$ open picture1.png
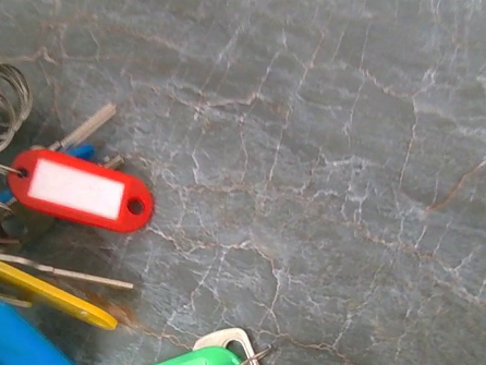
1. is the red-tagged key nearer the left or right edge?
left
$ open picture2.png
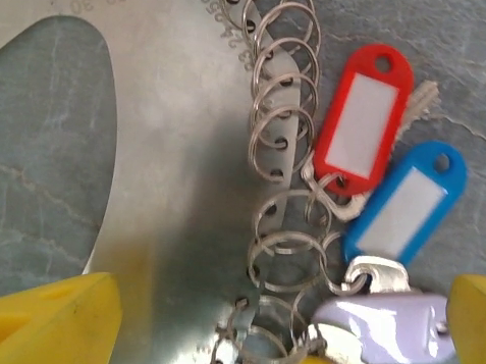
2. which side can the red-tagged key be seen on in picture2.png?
right
